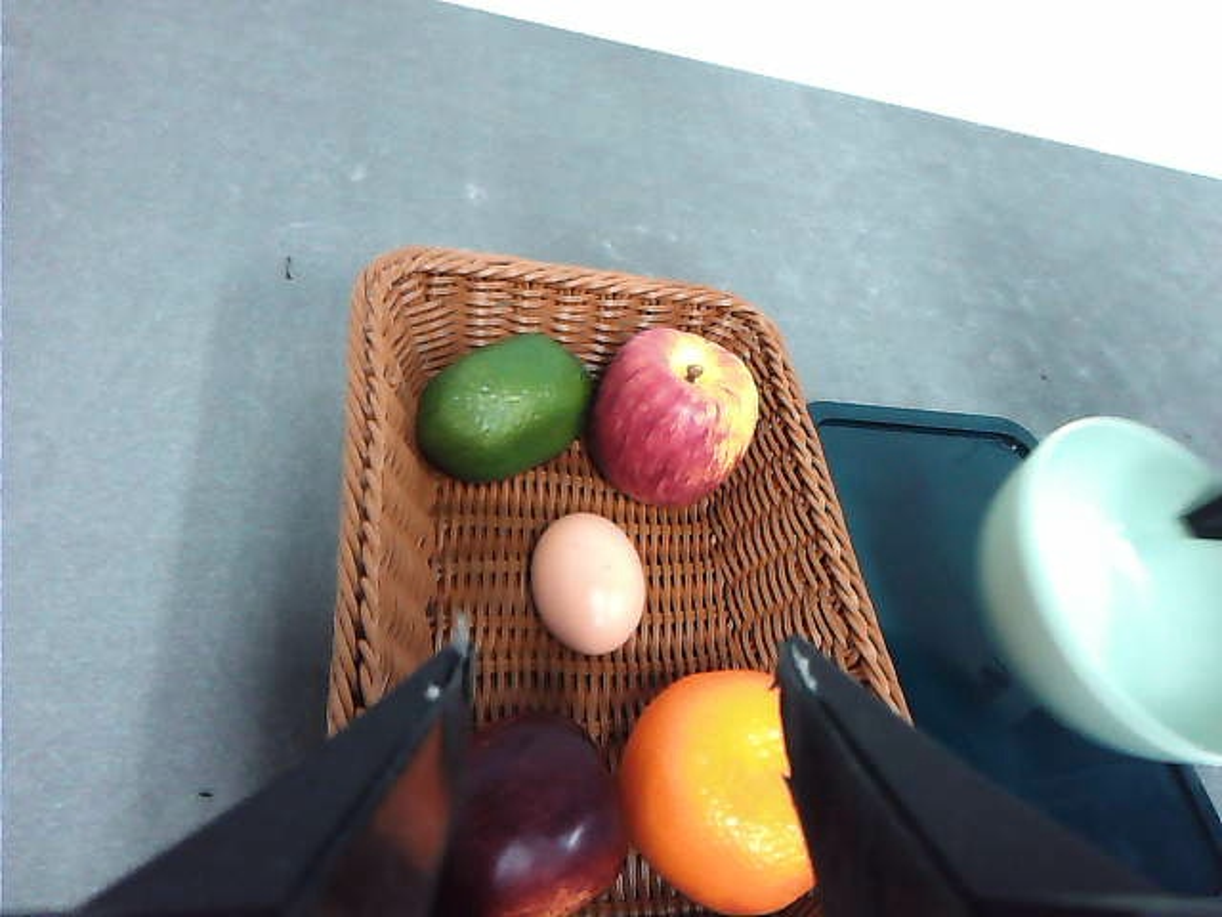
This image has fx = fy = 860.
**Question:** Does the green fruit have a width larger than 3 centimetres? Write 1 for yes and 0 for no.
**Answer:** 1

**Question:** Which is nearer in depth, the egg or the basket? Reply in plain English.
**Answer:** When the egg and the basket are compared by distance to the camera, the closer is the egg.

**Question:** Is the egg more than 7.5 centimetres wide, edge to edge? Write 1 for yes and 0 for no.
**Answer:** 0

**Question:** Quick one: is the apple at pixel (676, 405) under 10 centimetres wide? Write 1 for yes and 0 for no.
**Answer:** 1

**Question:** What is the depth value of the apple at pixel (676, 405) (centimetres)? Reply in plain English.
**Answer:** The range from the camera to the apple at pixel (676, 405) is 35.1 centimetres.

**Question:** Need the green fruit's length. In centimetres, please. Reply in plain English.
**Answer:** The true length of the green fruit, not its pixel size, is 7.6 centimetres.

